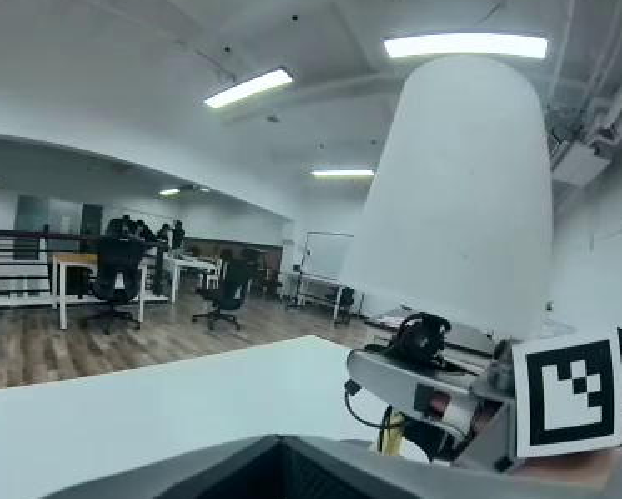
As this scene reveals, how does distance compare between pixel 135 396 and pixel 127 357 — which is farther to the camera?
pixel 127 357

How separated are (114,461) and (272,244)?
565.4 centimetres

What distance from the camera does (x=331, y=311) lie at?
5.392 meters

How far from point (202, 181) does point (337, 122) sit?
2353 millimetres

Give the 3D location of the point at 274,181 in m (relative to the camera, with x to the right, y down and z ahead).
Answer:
(-0.764, -1.493, 5.490)

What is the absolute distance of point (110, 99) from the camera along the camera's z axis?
2.626 meters

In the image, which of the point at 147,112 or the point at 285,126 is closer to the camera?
the point at 147,112

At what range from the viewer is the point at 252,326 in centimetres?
326.3

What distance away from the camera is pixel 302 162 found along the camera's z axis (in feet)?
18.079

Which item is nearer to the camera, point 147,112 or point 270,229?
point 147,112

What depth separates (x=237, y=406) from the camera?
1.061 ft

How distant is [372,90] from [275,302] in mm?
4092

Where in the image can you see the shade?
(462, 197)

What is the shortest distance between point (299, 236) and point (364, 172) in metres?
2.189

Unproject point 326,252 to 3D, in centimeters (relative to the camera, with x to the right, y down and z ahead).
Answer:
(28.8, 5.9, 488.0)

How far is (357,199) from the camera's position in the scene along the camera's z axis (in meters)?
5.488

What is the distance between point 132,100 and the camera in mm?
2872

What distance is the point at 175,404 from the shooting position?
0.286 meters
